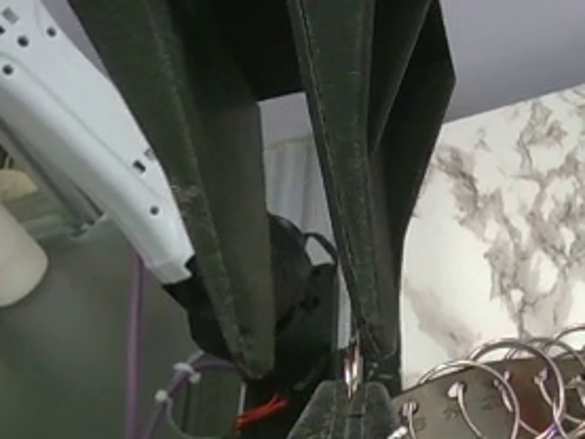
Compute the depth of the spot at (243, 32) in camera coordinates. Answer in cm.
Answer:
19.2 cm
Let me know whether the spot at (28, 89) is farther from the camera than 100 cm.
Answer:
no
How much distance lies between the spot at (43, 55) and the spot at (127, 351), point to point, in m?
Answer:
0.300 m
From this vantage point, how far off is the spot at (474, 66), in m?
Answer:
0.765 m
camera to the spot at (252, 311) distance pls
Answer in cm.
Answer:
16.3 cm
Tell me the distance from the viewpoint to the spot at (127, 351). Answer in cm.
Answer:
71.0 cm
